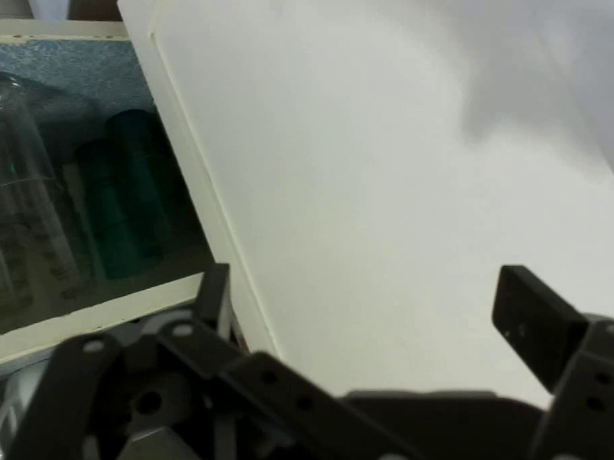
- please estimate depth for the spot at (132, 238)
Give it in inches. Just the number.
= 27.4
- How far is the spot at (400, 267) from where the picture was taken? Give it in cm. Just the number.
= 33.7
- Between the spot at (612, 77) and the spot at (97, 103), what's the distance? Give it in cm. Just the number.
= 57.9
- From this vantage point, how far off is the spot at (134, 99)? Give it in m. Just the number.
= 0.662
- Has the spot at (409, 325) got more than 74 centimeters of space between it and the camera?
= No.
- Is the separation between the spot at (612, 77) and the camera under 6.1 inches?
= No.
